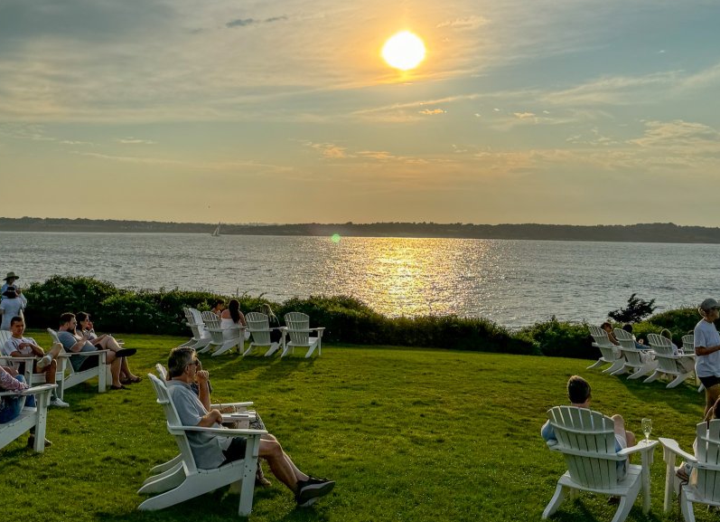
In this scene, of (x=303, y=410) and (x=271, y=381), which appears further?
(x=271, y=381)

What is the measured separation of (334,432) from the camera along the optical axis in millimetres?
8974

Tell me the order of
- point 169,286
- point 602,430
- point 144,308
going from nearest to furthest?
1. point 602,430
2. point 144,308
3. point 169,286

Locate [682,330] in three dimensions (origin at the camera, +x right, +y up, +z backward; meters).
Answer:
(9.34, -2.02, -21.66)

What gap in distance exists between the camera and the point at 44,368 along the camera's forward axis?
9768 millimetres

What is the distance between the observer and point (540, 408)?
11106mm

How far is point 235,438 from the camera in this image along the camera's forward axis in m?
6.36

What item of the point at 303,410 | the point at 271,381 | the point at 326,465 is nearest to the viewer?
the point at 326,465

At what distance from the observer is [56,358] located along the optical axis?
9.99 m

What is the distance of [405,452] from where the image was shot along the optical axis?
8214mm

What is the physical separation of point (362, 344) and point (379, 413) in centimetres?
1039

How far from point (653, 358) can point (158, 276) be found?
59.8 m

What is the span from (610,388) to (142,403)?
8.38 meters

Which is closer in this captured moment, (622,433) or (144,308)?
(622,433)

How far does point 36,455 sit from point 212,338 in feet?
26.7

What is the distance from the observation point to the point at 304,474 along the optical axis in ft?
21.6

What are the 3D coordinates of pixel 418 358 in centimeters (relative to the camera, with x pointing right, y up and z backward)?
(127, -212, -1620)

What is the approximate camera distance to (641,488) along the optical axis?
6.53 m

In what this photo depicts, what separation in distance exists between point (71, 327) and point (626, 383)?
1014 cm

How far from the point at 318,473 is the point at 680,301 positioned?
65.5 metres

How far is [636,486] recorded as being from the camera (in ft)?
20.5

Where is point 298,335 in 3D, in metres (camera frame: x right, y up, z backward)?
(-1.30, -1.57, -15.86)
